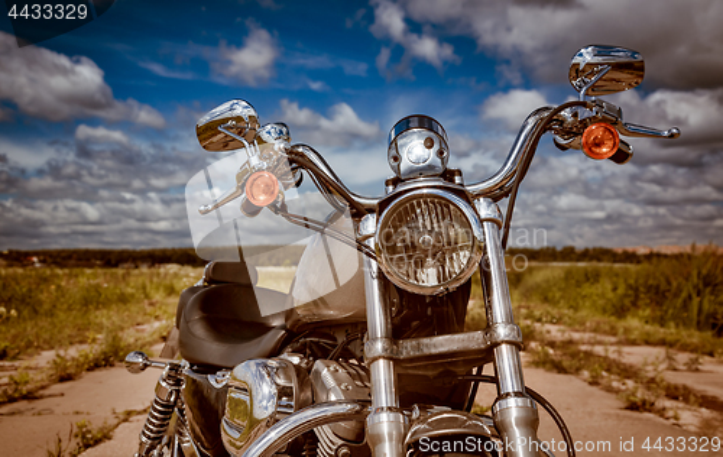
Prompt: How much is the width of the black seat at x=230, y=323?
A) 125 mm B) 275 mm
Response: B

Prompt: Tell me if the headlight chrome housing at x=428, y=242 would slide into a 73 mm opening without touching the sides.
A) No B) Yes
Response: A

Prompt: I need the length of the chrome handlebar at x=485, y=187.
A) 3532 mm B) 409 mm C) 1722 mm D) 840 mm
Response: D

